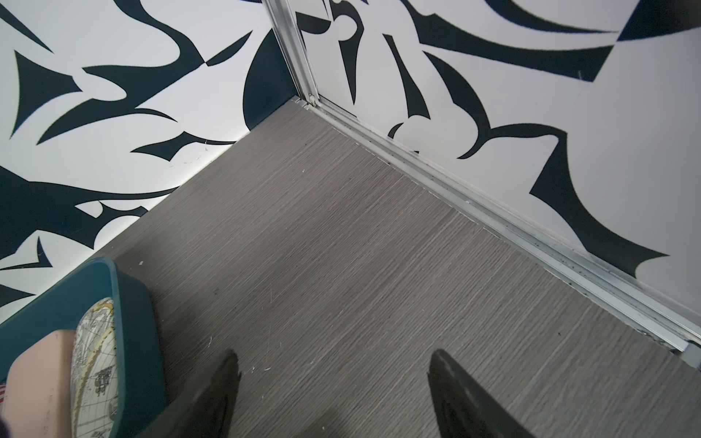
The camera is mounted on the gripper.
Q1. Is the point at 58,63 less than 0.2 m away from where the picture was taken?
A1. No.

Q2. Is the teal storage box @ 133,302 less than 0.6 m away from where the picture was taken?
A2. Yes.

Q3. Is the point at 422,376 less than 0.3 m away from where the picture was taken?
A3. Yes.

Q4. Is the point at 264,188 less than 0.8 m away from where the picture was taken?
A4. Yes.

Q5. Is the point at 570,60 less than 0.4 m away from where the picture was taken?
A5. Yes.

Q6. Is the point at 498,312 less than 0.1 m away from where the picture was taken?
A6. No.

